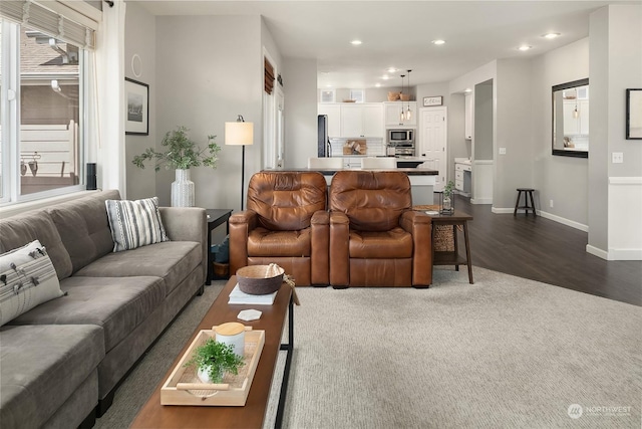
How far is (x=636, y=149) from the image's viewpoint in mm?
5324

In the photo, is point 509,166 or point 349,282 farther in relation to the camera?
point 509,166

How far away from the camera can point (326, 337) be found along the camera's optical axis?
10.5ft

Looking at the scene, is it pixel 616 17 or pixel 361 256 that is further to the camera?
pixel 616 17

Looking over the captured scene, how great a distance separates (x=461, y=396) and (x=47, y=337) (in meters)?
1.86

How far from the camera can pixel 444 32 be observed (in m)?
6.65

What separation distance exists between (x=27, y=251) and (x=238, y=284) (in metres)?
1.01

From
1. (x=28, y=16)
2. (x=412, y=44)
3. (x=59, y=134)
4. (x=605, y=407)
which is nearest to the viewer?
(x=605, y=407)

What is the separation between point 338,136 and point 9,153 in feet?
32.0

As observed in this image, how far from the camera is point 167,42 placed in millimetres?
5637

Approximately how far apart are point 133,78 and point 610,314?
4750mm

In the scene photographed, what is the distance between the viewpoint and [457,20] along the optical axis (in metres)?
6.02

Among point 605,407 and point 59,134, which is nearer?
point 605,407

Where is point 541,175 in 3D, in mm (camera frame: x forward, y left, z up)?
(8633, -3819, 679)

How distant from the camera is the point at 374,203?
4.79 m

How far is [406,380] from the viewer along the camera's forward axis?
2.59 metres

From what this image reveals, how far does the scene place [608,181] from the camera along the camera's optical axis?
5367 millimetres

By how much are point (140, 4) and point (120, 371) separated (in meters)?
4.07

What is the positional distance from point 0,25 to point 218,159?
271 cm

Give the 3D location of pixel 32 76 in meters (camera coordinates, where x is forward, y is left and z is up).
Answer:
(3.64, 2.11, 1.00)

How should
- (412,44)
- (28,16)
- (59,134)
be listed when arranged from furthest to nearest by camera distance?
(412,44) > (59,134) > (28,16)

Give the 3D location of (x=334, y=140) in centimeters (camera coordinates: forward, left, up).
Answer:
(1300, -35, 194)

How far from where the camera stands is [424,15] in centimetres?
575
